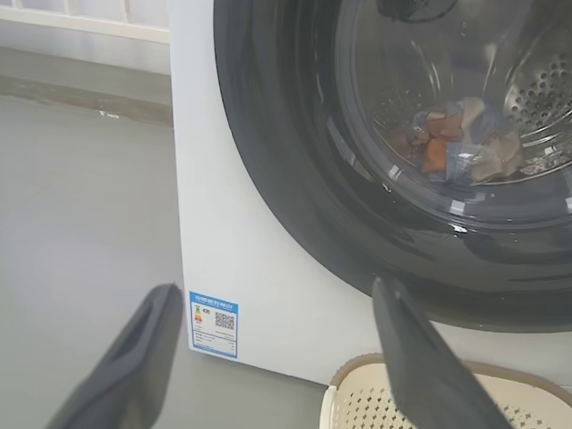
Of the spot at [557, 408] and the spot at [246, 26], the more distant from the viewpoint is the spot at [557, 408].
From the camera's viewpoint, the farther of the spot at [308, 301] and the spot at [303, 106] is the spot at [308, 301].
The depth of the spot at [324, 238] is 43.6 cm.
